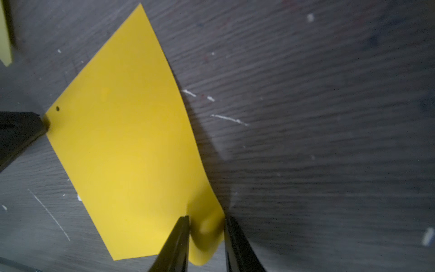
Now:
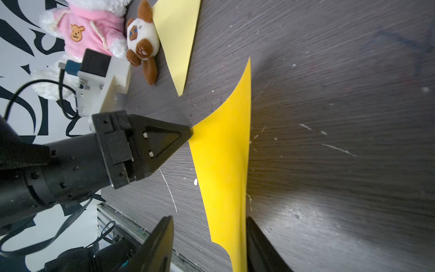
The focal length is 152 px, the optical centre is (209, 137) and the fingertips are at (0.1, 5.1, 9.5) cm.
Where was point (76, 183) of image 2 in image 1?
out of view
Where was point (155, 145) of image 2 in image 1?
out of view
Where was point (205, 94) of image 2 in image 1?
[49, 59]
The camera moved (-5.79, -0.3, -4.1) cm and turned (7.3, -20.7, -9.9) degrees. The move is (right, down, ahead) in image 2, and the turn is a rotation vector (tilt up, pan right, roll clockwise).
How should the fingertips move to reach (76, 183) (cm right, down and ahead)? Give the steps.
In image 1: out of view, so can't triangulate
Estimated depth ≈ 13.6 cm
Right of the camera ≈ -11.9 cm
Down from the camera ≈ 3.9 cm
Offset = (right, down, depth) − fingertips = (-11.9, 3.9, 13.6) − (0.1, 5.1, 9.5) = (-12.0, -1.2, 4.1) cm
Between the fingers? no
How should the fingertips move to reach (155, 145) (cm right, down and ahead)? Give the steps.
In image 1: out of view, so can't triangulate
Estimated depth ≈ 17.8 cm
Right of the camera = (x − centre x) × depth / focal length = (155 − 209) × 17.8 / 152 = -6.3 cm
Down from the camera = (y − centre y) × depth / focal length = (145 − 137) × 17.8 / 152 = 0.9 cm
Offset = (right, down, depth) − fingertips = (-6.3, 0.9, 17.8) − (0.1, 5.1, 9.5) = (-6.4, -4.2, 8.3) cm
Between the fingers? no
